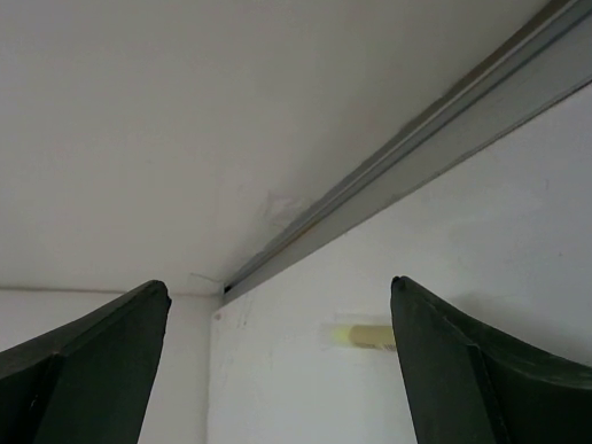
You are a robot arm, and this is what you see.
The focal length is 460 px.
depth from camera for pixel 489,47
Roughly 16.4 centimetres
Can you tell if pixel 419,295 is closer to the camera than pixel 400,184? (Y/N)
Y
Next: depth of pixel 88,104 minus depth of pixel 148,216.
Roughly -14.9 centimetres
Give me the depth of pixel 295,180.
Roughly 28.7 centimetres
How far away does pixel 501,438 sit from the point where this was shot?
Roughly 7.0 centimetres
